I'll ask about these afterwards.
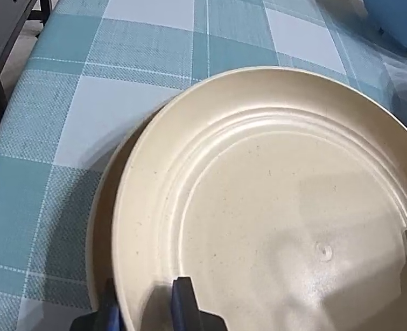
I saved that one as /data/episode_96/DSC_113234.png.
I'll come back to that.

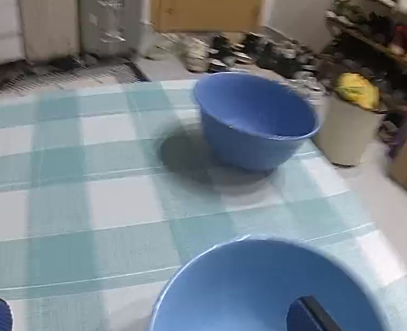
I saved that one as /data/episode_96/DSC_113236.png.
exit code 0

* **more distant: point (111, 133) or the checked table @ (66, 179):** Point (111, 133).
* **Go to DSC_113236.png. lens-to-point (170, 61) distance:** 71.7 inches.
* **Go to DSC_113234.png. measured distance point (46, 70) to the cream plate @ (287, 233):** 7.2 inches.
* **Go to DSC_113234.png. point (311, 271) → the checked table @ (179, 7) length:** 9.4 inches.
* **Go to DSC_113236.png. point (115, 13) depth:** 60.7 inches.
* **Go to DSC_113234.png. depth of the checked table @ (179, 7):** 10.7 inches.
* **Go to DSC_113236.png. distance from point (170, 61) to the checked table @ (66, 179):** 61.8 inches.
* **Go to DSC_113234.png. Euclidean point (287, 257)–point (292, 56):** 7.5 inches.
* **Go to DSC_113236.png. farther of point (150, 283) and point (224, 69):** Point (224, 69).
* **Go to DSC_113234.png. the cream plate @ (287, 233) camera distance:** 6.1 inches.
